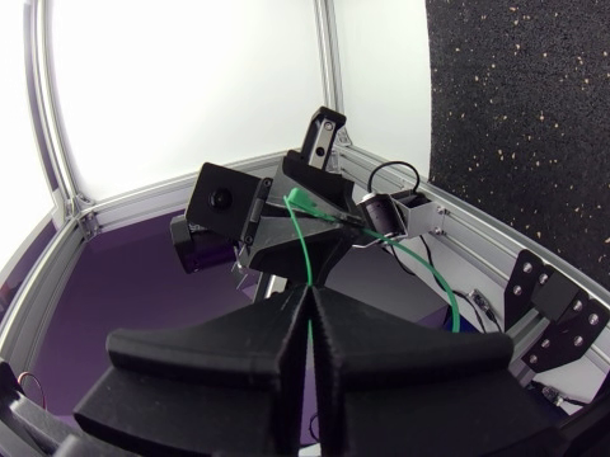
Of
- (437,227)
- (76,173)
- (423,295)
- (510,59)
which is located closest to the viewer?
(510,59)

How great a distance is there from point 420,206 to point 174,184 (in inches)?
21.96

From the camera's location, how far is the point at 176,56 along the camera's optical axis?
0.556 metres

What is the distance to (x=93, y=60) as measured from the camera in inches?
18.62

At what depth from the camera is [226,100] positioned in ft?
2.144

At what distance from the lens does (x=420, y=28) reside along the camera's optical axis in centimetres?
36.9

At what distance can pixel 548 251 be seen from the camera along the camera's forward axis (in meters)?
0.270

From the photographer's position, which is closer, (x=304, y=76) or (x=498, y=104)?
(x=498, y=104)

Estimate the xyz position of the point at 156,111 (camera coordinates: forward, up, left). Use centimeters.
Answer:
(60.1, 28.3, 36.6)

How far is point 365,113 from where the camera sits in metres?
0.631

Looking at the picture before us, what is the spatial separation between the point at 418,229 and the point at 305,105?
0.468 meters

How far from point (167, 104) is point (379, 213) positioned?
1.829ft

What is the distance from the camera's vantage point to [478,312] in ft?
1.405

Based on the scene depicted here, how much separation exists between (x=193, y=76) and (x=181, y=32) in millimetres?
124

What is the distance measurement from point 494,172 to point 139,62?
0.764 metres

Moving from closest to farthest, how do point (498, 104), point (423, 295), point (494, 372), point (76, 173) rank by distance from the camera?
point (494, 372)
point (498, 104)
point (76, 173)
point (423, 295)

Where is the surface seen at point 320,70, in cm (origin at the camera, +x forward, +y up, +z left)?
(69.1, 42.2, -4.0)

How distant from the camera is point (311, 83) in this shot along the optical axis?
0.702 m

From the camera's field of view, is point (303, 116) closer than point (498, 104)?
No

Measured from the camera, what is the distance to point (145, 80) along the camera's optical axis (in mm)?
555

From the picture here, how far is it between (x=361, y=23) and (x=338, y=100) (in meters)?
0.233

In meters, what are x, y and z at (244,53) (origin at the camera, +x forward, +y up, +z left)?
(0.610, 0.430, 0.153)

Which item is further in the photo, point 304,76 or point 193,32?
point 304,76
